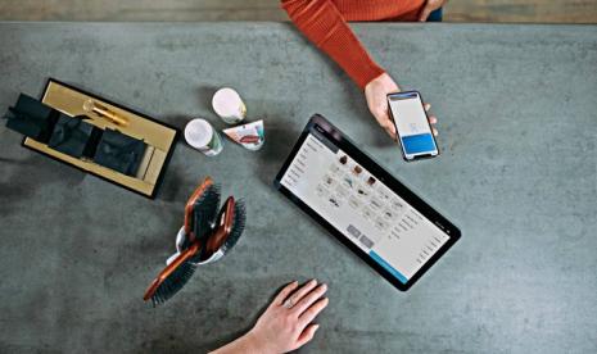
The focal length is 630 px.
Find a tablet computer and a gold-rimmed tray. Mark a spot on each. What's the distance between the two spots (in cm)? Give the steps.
Tablet computer: pixel (363, 205), depth: about 132.6 cm
Gold-rimmed tray: pixel (132, 128), depth: about 143.1 cm
Difference across the image: about 54.1 cm
Depth difference = 143.1 - 132.6 = 10.5 cm
Distance = sqrt(difference across the image^2 + depth difference^2) = sqrt(54.1^2 + 10.5^2) = 55.1 cm
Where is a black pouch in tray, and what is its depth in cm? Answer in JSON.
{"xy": [75, 136], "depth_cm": 133.6}
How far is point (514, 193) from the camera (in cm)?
134.3
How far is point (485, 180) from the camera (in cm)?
135.0
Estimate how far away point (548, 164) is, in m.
1.340
